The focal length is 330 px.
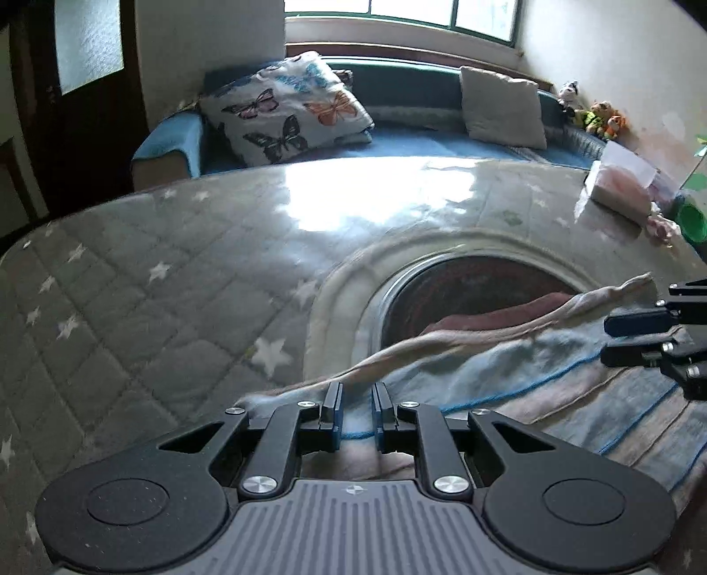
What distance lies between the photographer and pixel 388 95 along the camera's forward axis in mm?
1476

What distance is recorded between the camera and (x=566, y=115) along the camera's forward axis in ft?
5.43

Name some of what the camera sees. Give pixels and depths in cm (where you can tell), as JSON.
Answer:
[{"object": "grey star-quilted cover", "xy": [155, 310], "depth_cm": 22.2}, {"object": "striped cloth", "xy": [553, 376], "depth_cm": 20.0}, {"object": "round dark-red inset", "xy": [477, 288], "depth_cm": 26.3}, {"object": "butterfly cushion", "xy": [283, 115], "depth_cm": 111.3}, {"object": "maroon cloth", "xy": [508, 314], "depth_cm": 23.8}, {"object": "clear box", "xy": [619, 190]}]

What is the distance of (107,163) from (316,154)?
4.540ft

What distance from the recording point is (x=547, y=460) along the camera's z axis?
0.06 metres

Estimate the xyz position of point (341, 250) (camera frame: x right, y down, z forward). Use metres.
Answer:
(-0.013, -0.052, 0.279)

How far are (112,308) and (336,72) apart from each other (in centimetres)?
158.8

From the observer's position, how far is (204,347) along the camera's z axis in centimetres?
20.4

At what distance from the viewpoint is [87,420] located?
154 millimetres

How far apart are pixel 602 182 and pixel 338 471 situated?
57.1 cm

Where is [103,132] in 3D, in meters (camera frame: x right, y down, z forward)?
(-1.479, -1.040, 1.280)

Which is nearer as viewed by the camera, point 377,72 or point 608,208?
point 608,208

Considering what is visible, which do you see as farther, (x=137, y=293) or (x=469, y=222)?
(x=469, y=222)

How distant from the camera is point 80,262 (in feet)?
0.84

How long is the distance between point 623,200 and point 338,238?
1.611 ft

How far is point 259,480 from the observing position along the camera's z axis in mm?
62

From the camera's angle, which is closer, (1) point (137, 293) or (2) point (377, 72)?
(1) point (137, 293)

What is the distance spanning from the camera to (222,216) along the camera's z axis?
309 millimetres
